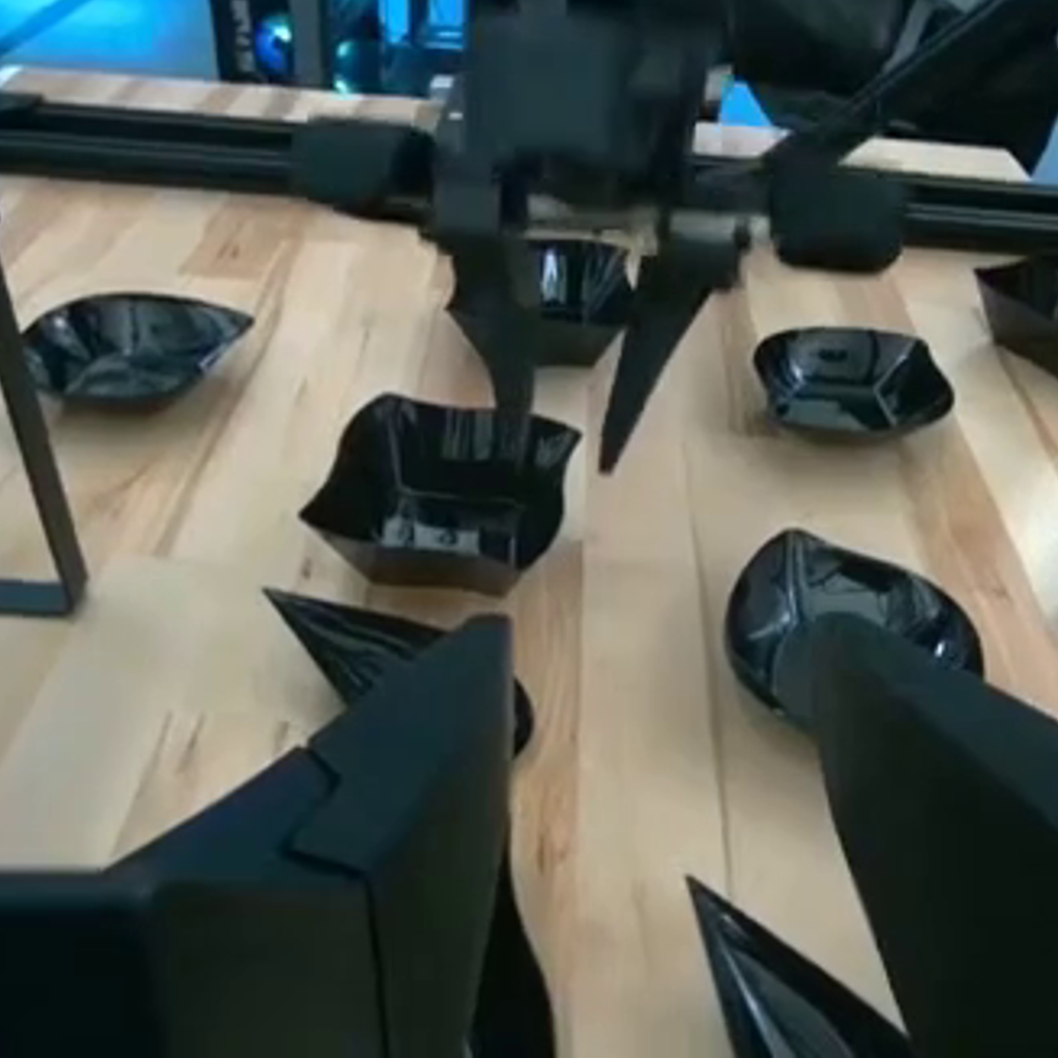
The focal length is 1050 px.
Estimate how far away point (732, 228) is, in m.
0.313
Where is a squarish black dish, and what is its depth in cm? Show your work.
Location: (441, 503)
Edge pixels: (329, 481), (560, 513)
Size in pixels = √((560 - 329)² + (513 - 481)²) = 233 px
True size ≈ 8.7 cm
Depth = focal length × true size / size in pixels = 1050 × 8.7 / 233 = 39.2 cm
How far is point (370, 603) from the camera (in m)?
0.376
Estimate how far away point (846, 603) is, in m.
0.361
